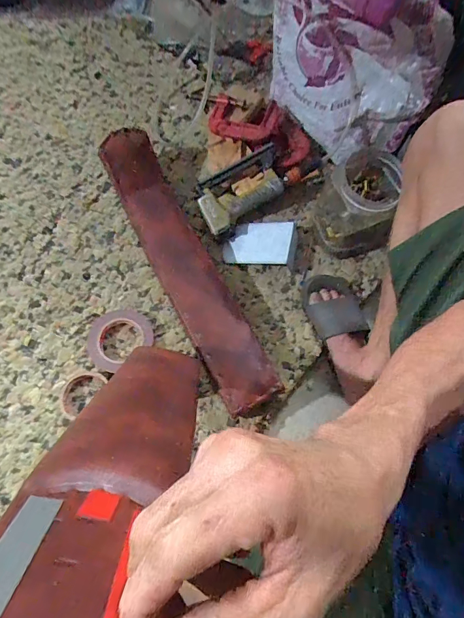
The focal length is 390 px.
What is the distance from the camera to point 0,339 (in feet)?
2.41

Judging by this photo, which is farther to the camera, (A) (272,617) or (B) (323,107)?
(B) (323,107)

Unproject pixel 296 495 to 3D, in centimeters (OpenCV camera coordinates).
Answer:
(2.5, 7.3, 15.5)

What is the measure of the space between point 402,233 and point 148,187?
482 mm

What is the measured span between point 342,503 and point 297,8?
80.7cm

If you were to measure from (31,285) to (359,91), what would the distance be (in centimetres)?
72.2

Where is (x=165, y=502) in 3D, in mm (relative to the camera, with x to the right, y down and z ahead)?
(-29, 84, 171)

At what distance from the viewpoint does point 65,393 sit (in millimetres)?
702

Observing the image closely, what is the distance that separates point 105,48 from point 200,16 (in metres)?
0.35

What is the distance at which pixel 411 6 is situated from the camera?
1.670 feet

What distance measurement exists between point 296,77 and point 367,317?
1.631ft

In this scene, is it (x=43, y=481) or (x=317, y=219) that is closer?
(x=43, y=481)

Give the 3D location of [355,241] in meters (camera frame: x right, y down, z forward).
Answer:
(0.238, -0.130, 0.756)

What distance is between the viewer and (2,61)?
97.4cm

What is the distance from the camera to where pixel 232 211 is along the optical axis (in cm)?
79.6

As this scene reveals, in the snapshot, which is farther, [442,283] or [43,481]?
[442,283]

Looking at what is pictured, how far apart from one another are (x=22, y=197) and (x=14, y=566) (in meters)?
0.82

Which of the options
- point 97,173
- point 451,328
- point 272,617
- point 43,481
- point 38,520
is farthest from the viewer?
point 97,173

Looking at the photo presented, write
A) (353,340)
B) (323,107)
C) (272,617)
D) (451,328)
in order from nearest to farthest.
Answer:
(272,617) → (451,328) → (353,340) → (323,107)

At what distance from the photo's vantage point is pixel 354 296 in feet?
2.52

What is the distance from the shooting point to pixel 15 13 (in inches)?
39.87

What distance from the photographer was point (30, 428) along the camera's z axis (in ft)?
2.24

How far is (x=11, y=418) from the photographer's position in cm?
68.8
